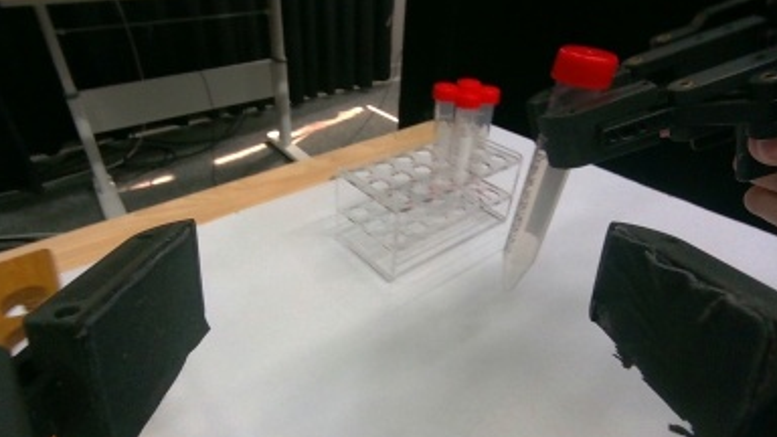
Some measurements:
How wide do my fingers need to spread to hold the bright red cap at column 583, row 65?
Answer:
0.022 meters, roughly.
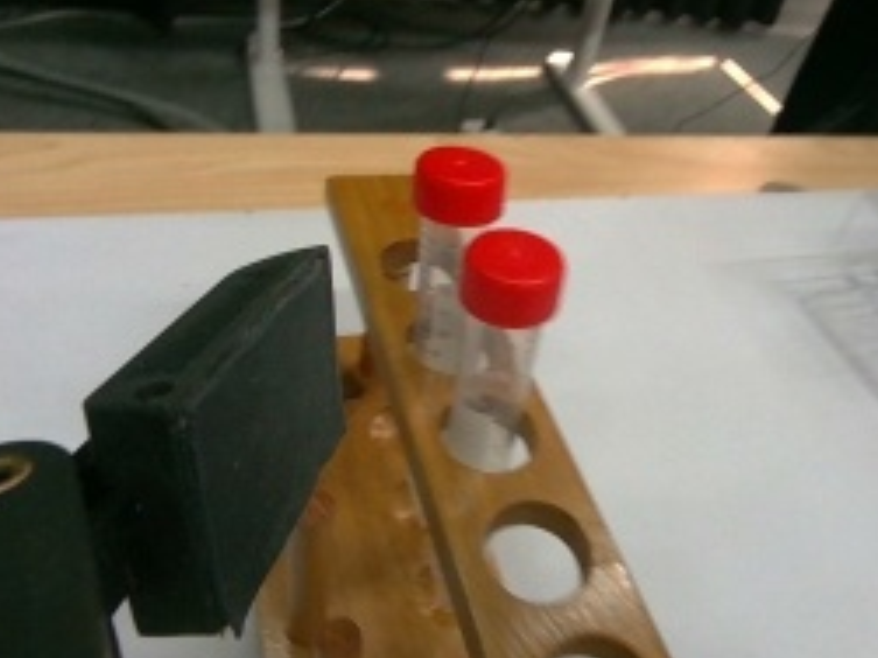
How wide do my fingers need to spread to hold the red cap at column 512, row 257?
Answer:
0.019 meters, roughly.
